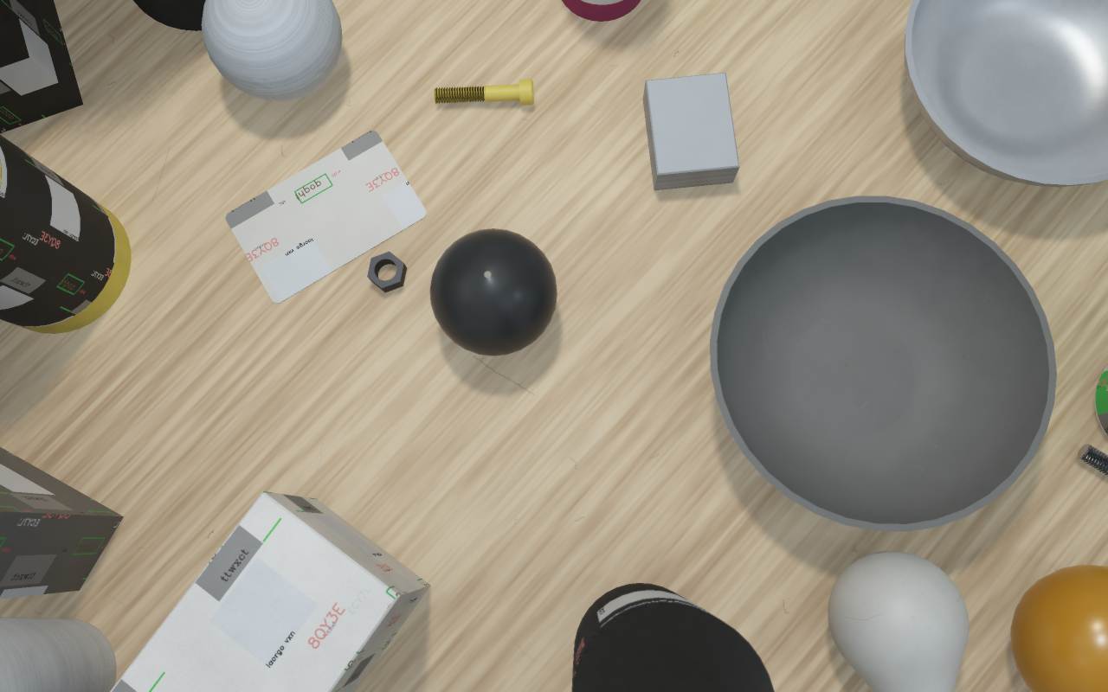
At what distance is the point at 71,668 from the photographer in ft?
1.19

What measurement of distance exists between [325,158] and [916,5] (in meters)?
0.29

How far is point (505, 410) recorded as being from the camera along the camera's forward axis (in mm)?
422

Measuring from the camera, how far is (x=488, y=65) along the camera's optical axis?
45.8cm

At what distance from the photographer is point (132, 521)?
416 millimetres

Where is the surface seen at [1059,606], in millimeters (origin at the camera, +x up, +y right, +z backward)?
(-102, 198, -354)

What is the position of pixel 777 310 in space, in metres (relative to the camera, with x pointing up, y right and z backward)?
(0.017, 0.104, -0.418)

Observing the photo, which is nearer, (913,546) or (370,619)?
(370,619)

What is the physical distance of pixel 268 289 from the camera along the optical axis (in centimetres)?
43.6

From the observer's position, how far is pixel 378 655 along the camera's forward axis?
392 millimetres

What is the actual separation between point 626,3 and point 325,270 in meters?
0.20

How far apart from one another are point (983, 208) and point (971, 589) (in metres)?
0.18

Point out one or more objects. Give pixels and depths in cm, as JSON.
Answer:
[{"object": "card", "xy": [325, 216], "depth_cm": 44.3}, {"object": "block", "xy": [690, 131], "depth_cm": 42.6}]

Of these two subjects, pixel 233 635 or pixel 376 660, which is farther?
pixel 376 660

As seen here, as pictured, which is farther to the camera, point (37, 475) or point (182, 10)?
point (182, 10)

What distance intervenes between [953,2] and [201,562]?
1.461 feet

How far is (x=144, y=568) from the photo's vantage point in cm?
41.1

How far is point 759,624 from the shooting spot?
0.40 metres
